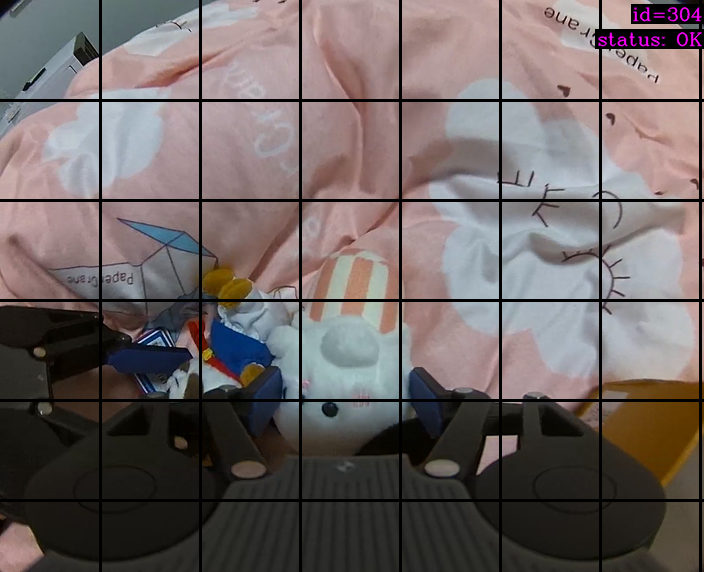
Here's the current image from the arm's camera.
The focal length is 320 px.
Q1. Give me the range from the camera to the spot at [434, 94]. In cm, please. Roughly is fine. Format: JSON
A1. {"estimate_cm": 17}

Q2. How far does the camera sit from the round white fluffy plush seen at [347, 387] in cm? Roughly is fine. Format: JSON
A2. {"estimate_cm": 12}

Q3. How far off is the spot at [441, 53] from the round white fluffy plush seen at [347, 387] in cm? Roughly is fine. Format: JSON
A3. {"estimate_cm": 20}

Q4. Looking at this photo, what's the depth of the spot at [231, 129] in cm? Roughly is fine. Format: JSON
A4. {"estimate_cm": 16}

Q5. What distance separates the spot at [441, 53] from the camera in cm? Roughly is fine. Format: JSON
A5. {"estimate_cm": 16}

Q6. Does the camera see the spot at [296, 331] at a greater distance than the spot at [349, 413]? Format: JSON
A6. {"estimate": true}

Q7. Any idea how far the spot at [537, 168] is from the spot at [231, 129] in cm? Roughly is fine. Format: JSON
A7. {"estimate_cm": 18}

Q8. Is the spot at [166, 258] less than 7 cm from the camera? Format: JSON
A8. {"estimate": false}

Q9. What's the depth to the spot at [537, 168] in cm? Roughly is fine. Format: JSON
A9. {"estimate_cm": 17}

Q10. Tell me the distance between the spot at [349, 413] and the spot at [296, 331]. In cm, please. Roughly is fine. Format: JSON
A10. {"estimate_cm": 4}

